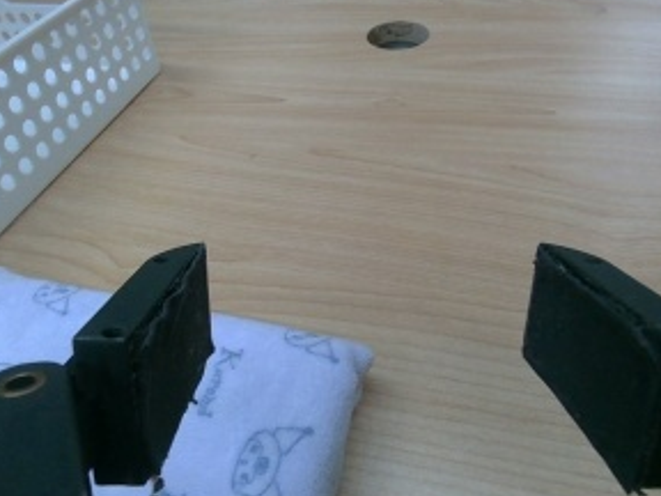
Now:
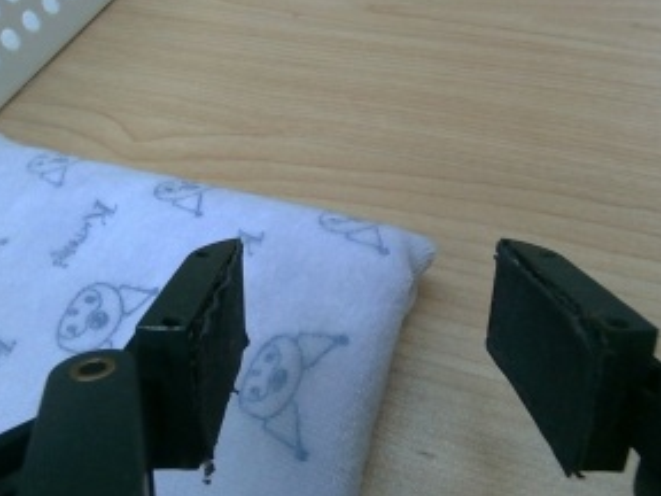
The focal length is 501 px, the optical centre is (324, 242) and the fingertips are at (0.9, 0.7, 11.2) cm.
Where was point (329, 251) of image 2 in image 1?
[294, 362]
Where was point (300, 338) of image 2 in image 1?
[277, 432]
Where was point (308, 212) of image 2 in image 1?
[276, 330]
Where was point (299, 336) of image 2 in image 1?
[276, 430]
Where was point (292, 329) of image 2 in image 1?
[270, 425]
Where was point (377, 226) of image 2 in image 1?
[329, 339]
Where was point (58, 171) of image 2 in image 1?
[61, 300]
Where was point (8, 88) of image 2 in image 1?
[1, 223]
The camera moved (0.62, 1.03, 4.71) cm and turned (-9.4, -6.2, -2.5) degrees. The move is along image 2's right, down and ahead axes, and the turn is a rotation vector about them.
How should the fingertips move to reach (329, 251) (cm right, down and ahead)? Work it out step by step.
Same point in image 1: (294, 362)
Lens distortion: small
Without the rotation = (294, 362) rotated by (9.4, 6.2, 2.5) degrees = (345, 277)
Shift in y = 277 - 251 = 26 px
Pixels from centre = 277 - 242 = 35 px
Depth = (focal length * move down - pixels from centre * move ahead) / shift = (501 * 1.03 - 35 * 4.71) / 26 = (516.03 - 164.85) / 26 = 351.18 / 26 = 13.5 cm
Right of the camera = (x - centre x) * depth / focal length = (329 - 324) * 13.5 / 501 = 0.1 cm
Down from the camera = (y - centre y) * depth / focal length = (251 - 242) * 13.5 / 501 = 0.2 cm
Offset = (right, down, depth) - fingertips = (0.1, 0.2, 13.5) - (0.9, 0.7, 11.2) = (-0.8, -0.5, 2.3) cm
Between the fingers? no
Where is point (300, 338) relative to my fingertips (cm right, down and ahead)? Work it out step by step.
Same point in image 1: (277, 432)
Lens distortion: small
Without the rotation = (277, 432) rotated by (9.4, 6.2, 2.5) degrees = (326, 341)
Shift in x = 326 - 300 = 26 px
Pixels from centre = 326 - 324 = 2 px
Depth = (focal length * move right - pixels from centre * move ahead) / shift = (501 * 0.62 - 2 * 4.71) / 26 = (310.62 - 9.42) / 26 = 301.2 / 26 = 11.6 cm
Right of the camera = (x - centre x) * depth / focal length = (300 - 324) * 11.6 / 501 = -0.6 cm
Down from the camera = (y - centre y) * depth / focal length = (338 - 242) * 11.6 / 501 = 2.2 cm
Offset = (right, down, depth) - fingertips = (-0.6, 2.2, 11.6) - (0.9, 0.7, 11.2) = (-1.5, 1.5, 0.4) cm
Between the fingers? maybe
